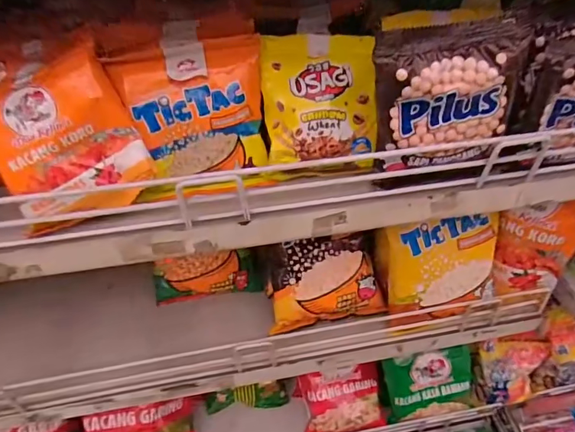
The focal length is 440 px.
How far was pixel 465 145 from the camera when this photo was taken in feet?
0.980

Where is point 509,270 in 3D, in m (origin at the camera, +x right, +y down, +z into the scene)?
(0.235, 0.057, 0.454)

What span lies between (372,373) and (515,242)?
302 mm

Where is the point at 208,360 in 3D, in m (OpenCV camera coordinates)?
(-0.078, 0.144, 0.447)

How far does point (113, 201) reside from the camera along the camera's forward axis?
30.9 centimetres

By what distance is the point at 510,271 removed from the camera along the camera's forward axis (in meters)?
0.455

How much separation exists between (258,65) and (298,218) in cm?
11.3

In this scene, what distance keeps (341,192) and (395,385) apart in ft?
1.252

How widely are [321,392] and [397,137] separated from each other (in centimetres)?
43.6

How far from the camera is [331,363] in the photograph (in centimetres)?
47.0

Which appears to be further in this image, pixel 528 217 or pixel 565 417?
pixel 565 417

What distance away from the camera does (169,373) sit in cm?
45.1

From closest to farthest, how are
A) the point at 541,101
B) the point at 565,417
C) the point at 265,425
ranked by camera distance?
the point at 541,101 < the point at 265,425 < the point at 565,417

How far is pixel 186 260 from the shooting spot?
488 mm

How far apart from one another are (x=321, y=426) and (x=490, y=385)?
9.52 inches

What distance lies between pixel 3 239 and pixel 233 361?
235mm

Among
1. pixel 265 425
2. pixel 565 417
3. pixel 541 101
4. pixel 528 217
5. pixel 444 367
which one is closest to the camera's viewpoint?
pixel 541 101

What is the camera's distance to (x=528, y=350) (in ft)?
1.946

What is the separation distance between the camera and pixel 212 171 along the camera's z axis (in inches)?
12.94

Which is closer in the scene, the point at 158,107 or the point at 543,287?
the point at 158,107

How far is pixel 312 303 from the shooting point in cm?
45.9

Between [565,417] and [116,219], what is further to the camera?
[565,417]

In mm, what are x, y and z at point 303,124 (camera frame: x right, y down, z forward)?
(12, -65, 315)
